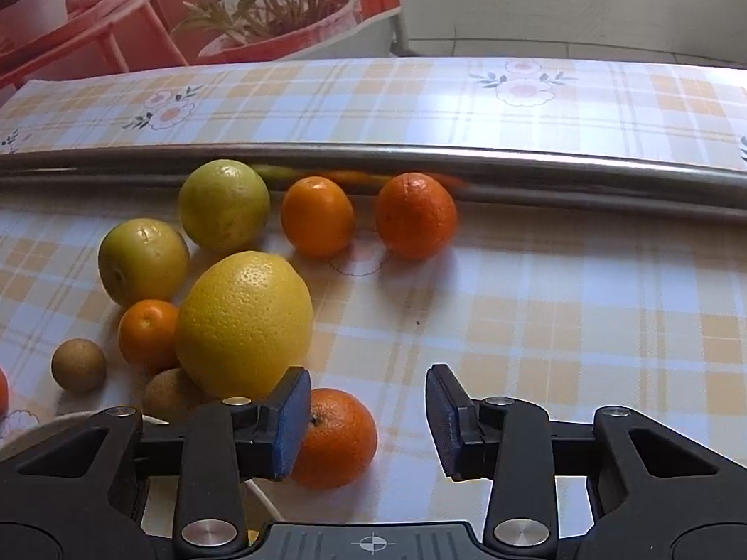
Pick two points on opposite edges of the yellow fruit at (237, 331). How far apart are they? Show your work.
Actual span ≈ 5.9 cm
Edge pixels: (190, 374), (299, 276)
Span in pixels = √((299 - 190)² + (374 - 276)²) = 147 px
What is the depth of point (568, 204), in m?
0.248
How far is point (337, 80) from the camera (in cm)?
38.4
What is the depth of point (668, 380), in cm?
18.9
